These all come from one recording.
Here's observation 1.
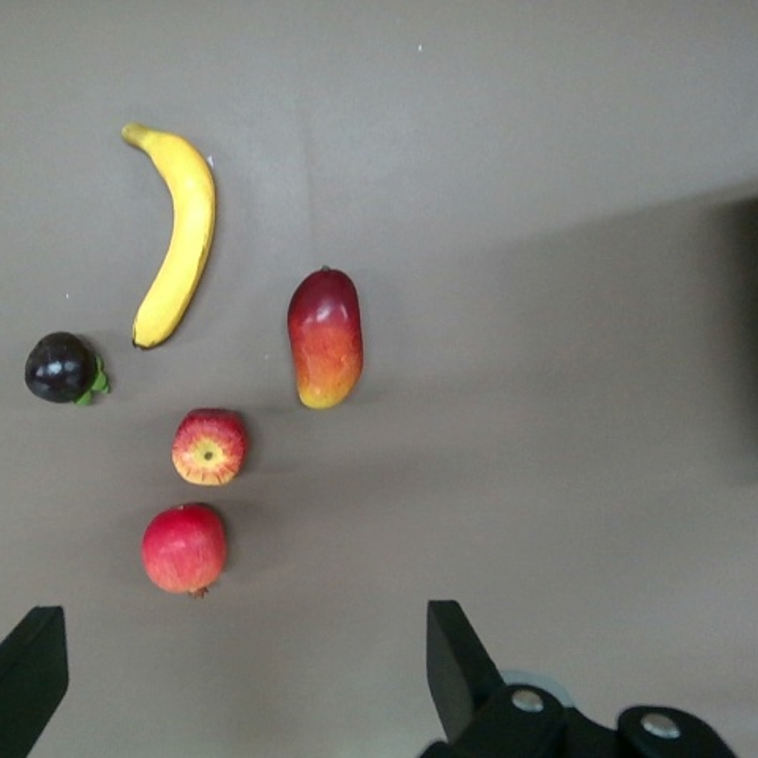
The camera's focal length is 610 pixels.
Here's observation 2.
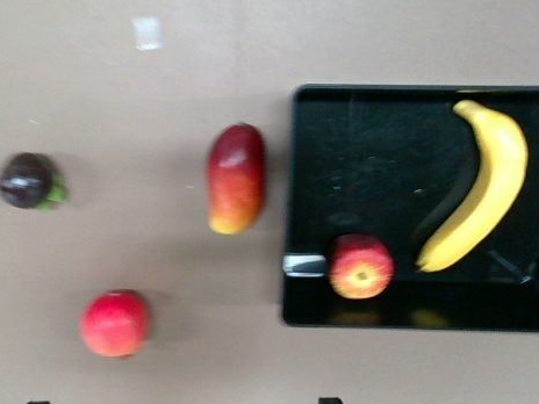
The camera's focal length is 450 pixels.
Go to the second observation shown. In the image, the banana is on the right.
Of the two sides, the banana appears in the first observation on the left.
